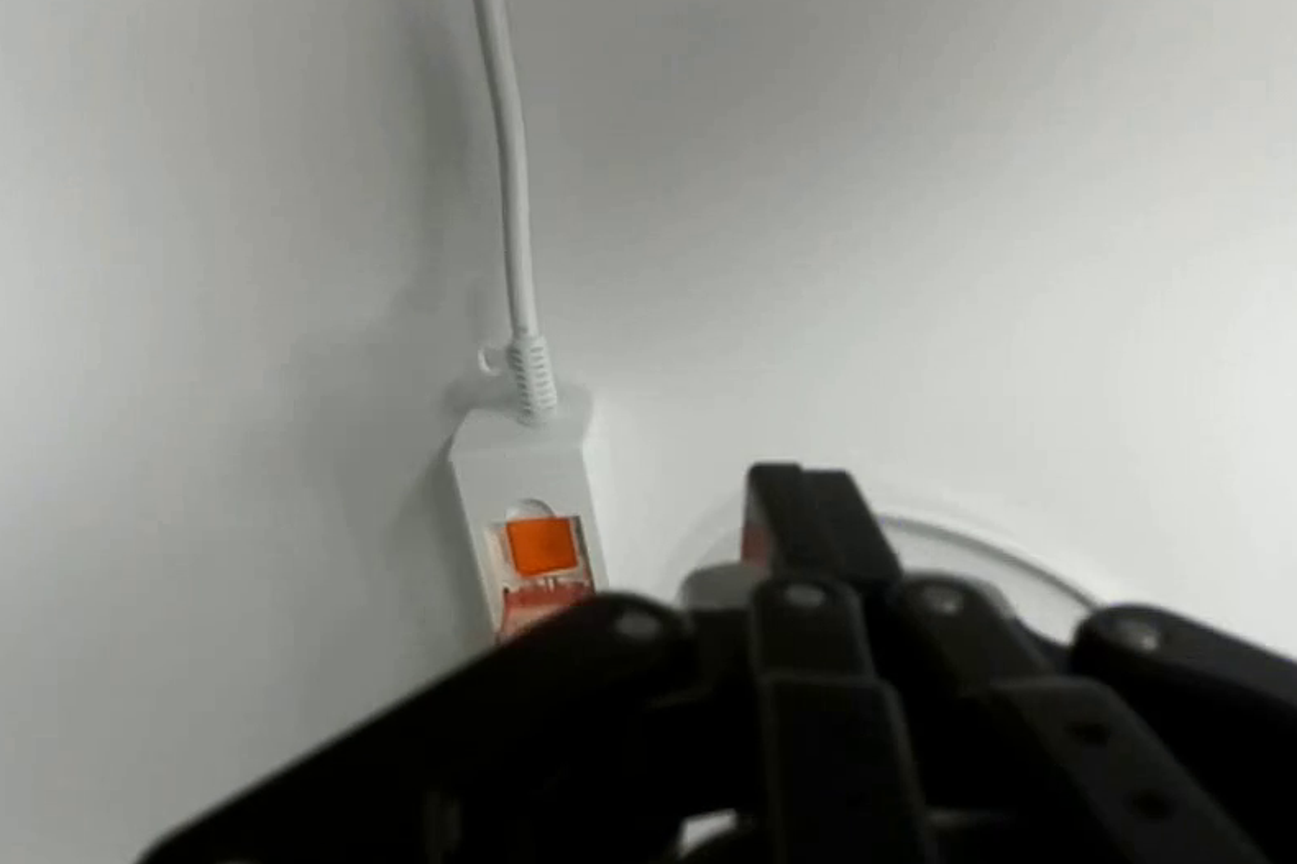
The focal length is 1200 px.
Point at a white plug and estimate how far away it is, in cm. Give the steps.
Location: (521, 464)
Endpoints: (465, 528), (598, 497)
Apparent size = √((598 − 465)² + (528 − 497)²) = 137 px
Real size ≈ 5.0 cm
Depth = focal length × real size ÷ apparent size = 1200 × 5.0 ÷ 137 = 43.8 cm
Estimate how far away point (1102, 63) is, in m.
0.372
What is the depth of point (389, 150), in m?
0.404
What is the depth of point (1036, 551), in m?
0.444
